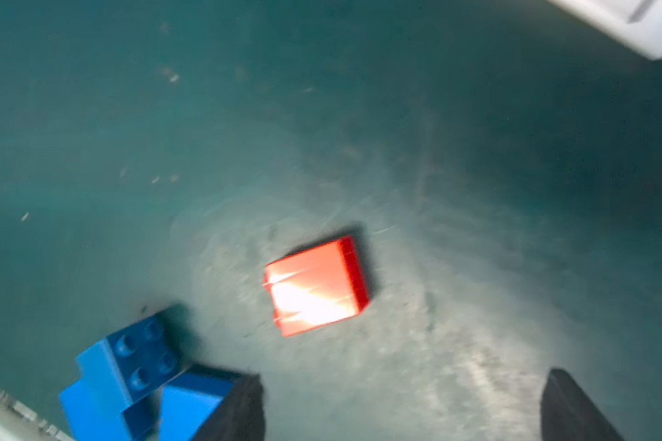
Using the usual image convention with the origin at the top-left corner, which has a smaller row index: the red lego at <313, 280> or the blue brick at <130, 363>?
The red lego

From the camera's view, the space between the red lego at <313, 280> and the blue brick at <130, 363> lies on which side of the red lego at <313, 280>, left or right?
Left

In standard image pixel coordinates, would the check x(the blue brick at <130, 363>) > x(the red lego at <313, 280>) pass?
No

